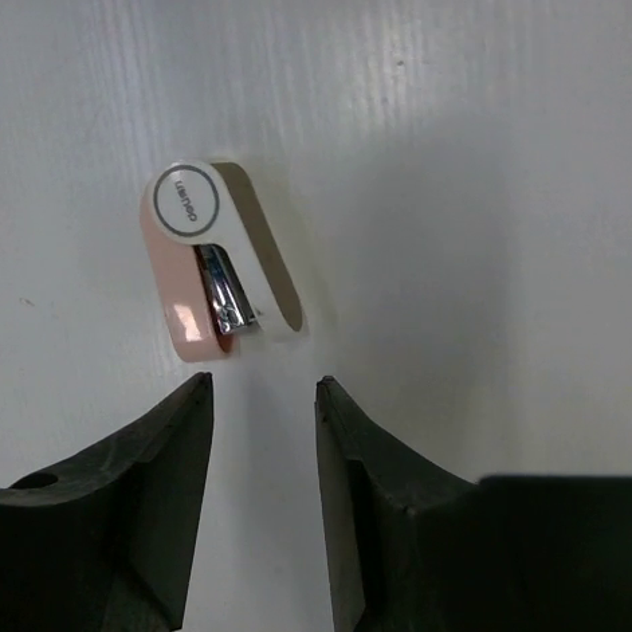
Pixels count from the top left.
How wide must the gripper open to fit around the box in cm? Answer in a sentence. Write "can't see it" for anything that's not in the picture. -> can't see it
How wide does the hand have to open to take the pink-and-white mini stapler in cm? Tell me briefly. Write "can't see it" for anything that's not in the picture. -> Close to 4.0 cm.
